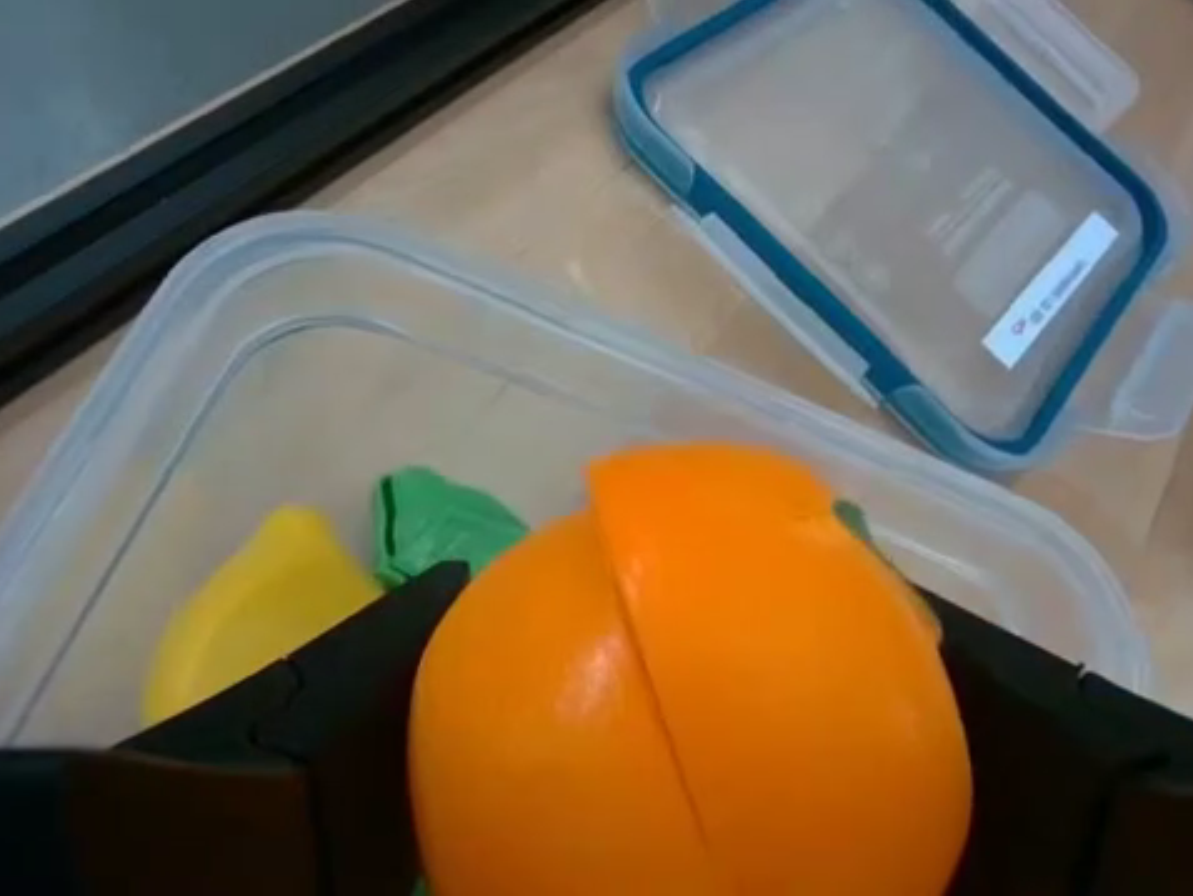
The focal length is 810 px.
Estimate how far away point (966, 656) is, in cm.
7.5
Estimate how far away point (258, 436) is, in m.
0.174
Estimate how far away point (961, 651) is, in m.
0.076
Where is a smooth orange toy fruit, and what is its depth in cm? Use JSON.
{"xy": [689, 734], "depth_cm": 6.1}
